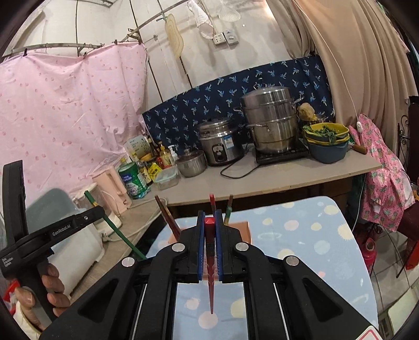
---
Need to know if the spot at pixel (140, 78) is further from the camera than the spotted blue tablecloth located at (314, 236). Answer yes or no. Yes
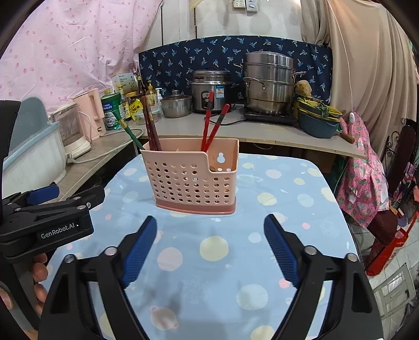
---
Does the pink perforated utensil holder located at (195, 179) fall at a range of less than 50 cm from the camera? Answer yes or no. Yes
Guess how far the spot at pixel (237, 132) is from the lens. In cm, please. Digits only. 64.9
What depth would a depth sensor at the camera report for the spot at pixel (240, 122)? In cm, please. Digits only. 75.4
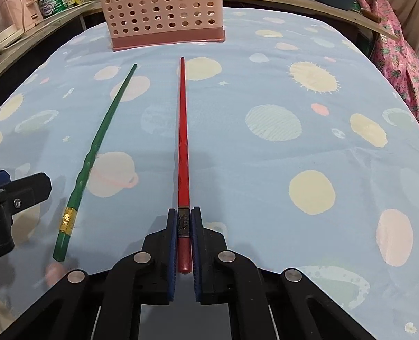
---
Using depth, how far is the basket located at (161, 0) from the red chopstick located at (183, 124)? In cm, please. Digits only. 20.4
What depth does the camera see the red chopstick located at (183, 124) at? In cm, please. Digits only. 17.1
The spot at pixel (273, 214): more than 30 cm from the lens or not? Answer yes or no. No
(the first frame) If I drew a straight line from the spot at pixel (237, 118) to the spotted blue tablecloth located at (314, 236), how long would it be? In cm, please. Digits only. 91.1
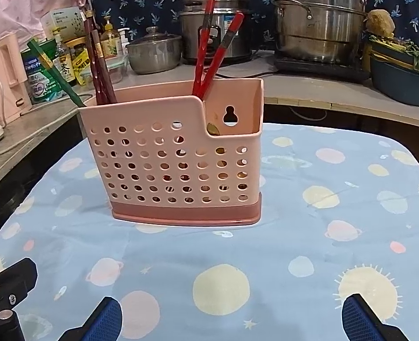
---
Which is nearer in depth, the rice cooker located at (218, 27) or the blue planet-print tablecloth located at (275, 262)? blue planet-print tablecloth
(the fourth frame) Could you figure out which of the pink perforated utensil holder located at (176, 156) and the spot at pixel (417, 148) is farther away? spot at pixel (417, 148)
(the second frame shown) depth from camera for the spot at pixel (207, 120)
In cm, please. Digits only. 29.6
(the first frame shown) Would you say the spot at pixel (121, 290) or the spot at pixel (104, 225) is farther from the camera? spot at pixel (104, 225)
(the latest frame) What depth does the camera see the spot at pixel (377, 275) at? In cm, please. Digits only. 21.5
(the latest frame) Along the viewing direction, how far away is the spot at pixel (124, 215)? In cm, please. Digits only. 32.4
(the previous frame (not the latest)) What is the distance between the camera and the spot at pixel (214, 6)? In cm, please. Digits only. 23.2
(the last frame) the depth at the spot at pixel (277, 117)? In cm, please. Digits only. 60.7
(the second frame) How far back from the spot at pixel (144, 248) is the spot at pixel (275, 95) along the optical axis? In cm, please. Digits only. 57.0
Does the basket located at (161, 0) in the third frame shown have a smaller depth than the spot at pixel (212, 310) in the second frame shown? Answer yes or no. No
